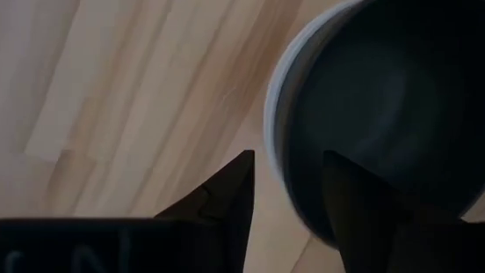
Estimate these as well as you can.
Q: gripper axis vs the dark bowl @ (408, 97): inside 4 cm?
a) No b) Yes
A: a
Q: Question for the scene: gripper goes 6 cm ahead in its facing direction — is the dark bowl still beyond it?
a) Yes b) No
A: a
